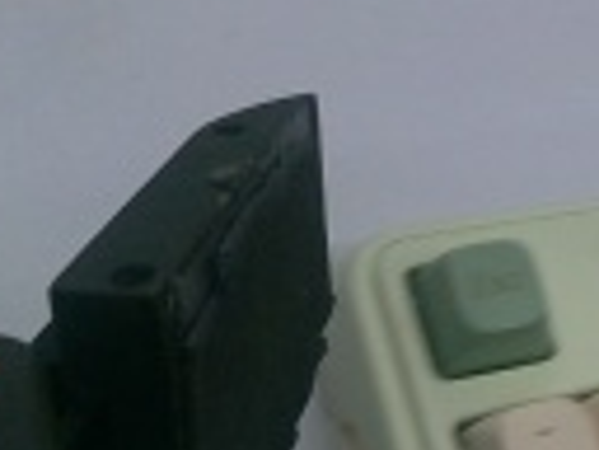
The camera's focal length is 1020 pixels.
Farther one, the spot at x=409, y=152 or the spot at x=231, y=180? The spot at x=409, y=152
Checking: how far is the spot at x=203, y=53 from the spot at x=292, y=255? 5.9 in
In this image, which is closer: the spot at x=306, y=255 or the spot at x=203, y=53? The spot at x=306, y=255
I want to know how far the spot at x=128, y=414 is from the camera. 3.0 in
The spot at x=409, y=152 is how far from the spot at x=128, y=414? 6.0 in
Tell me how far into the scene the spot at x=292, y=124 sits, measured from the camera. 3.8 in
